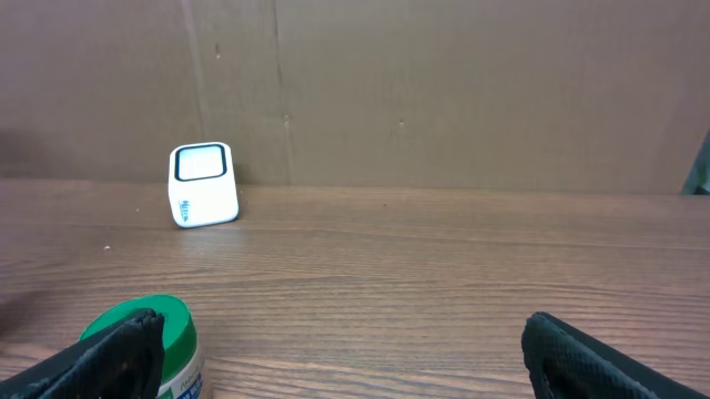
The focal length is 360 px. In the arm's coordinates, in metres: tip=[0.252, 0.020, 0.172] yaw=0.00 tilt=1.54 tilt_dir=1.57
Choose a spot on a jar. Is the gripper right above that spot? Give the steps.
Jar: at (183, 378)
Going straight down, the gripper lands: below the picture
Offset right in the picture ≈ -0.110 m
Offset up in the picture ≈ 0.085 m
Picture right, in the arm's axes = (cos(yaw), sin(yaw)) = (cos(0.00), sin(0.00)) = (1.000, 0.000)
Picture up, in the arm's axes = (-sin(yaw), cos(yaw)) = (0.000, 1.000)
Move = offset right × picture right + offset up × picture up = -0.110 × (1.000, 0.000) + 0.085 × (0.000, 1.000) = (-0.110, 0.085) m
Goal = tip + move = (0.252, 0.020) + (-0.110, 0.085) = (0.142, 0.105) m
Distance to move = √((-0.110)² + 0.085²) = 0.139 m
Lined up (within 0.02 m)? 0.139 ≥ 0.02, so no
